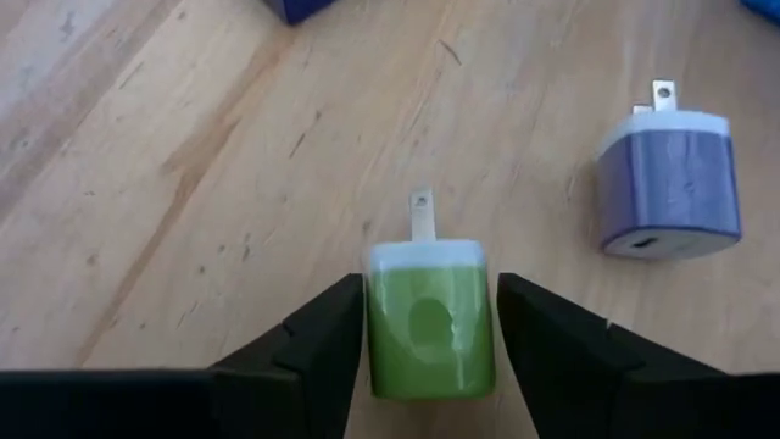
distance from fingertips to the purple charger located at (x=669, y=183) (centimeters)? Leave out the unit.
6.7

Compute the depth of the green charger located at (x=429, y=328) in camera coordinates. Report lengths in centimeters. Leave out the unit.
8.7

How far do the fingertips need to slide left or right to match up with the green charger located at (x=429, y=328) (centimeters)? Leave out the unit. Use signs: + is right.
-0.2

